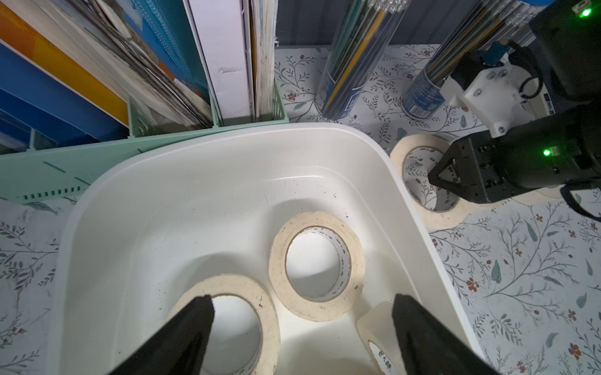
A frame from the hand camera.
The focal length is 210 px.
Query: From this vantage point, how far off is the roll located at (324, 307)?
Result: 23.1 centimeters
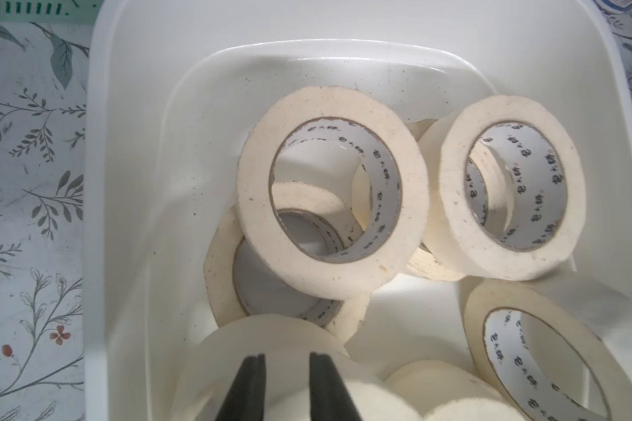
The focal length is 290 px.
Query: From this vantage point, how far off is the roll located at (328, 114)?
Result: 17.1 centimeters
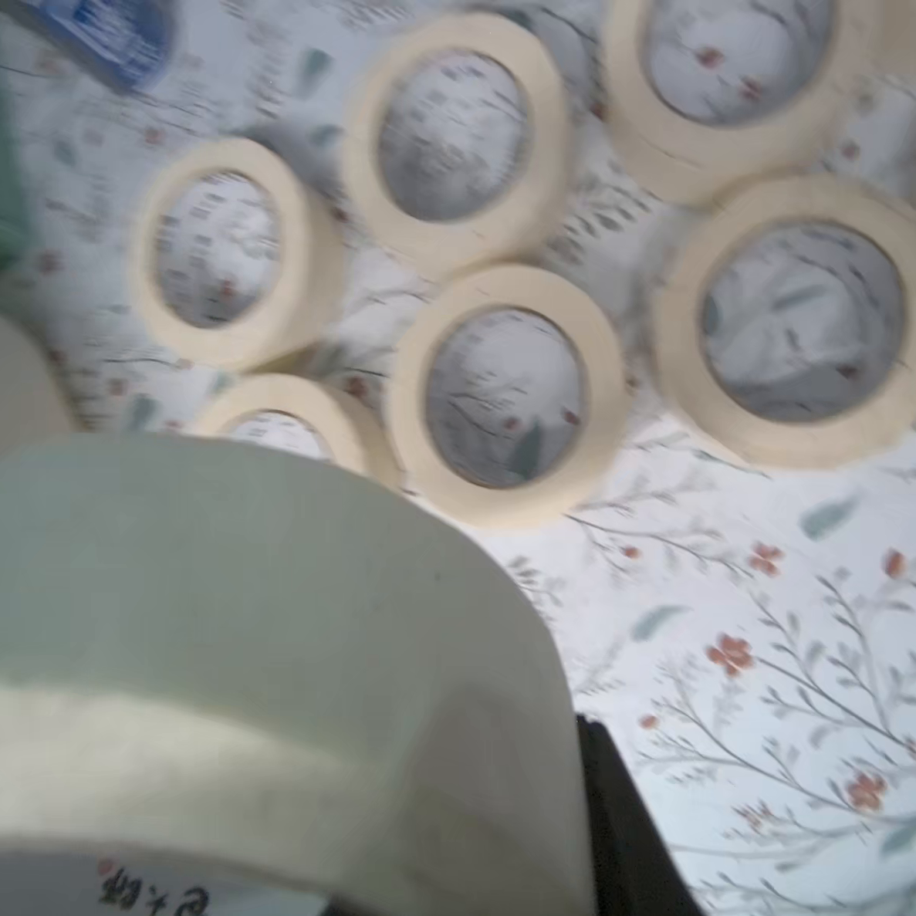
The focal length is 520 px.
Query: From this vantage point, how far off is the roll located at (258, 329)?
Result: 27.5 centimeters
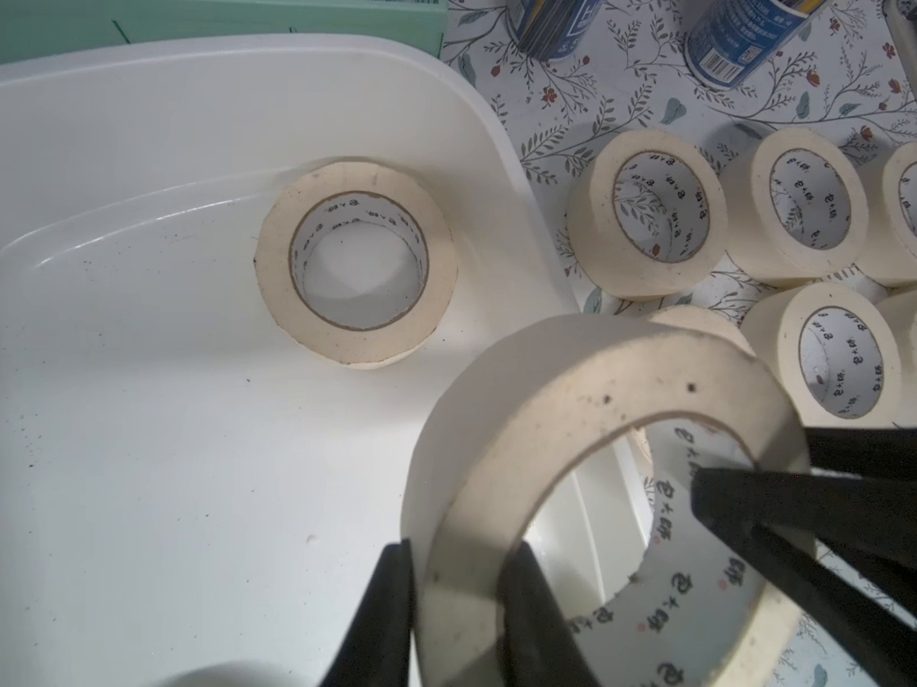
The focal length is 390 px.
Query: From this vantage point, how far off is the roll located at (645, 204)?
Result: 31.7 centimeters
